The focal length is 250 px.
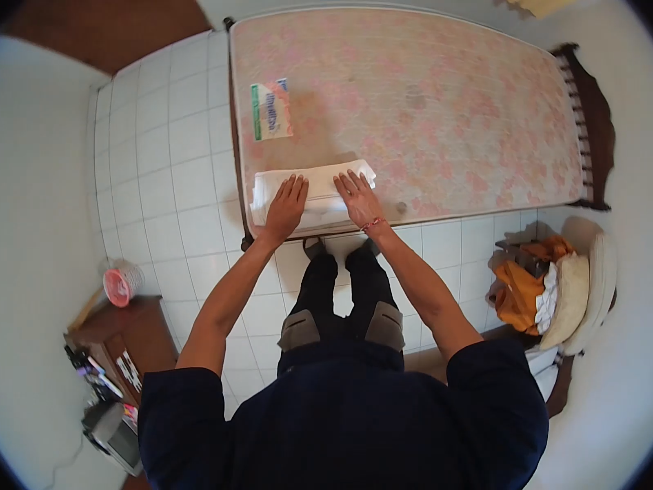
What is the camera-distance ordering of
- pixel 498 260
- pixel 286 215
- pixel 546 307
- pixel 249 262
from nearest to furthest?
pixel 249 262
pixel 286 215
pixel 546 307
pixel 498 260

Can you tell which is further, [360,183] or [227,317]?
[360,183]

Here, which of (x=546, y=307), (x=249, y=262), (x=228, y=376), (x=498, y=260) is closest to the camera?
(x=249, y=262)

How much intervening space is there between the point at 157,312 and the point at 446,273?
2.058m

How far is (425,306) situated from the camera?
1.481 ft

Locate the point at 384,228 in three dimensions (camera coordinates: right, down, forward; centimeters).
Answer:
(13.5, -3.7, 57.4)

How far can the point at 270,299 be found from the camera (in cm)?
150.2

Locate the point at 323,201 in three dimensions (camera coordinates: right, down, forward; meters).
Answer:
(-0.006, -0.108, 0.620)

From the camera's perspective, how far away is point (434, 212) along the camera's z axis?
3.035ft

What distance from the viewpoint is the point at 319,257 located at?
1329mm

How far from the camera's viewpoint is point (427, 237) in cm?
148.2

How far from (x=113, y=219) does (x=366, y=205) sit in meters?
1.877

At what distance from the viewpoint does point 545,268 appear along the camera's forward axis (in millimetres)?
1034

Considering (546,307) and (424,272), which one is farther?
(546,307)

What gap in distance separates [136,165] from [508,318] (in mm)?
2703

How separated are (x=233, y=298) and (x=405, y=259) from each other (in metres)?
0.356

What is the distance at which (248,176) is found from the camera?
84.9 centimetres

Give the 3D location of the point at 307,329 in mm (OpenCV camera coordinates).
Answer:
(-52, 241, 686)

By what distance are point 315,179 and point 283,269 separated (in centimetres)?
89.4

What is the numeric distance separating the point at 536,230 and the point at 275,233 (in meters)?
2.033

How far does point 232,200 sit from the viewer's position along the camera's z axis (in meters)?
1.385

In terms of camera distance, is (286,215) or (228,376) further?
(228,376)

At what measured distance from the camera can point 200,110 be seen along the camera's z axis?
1242 mm
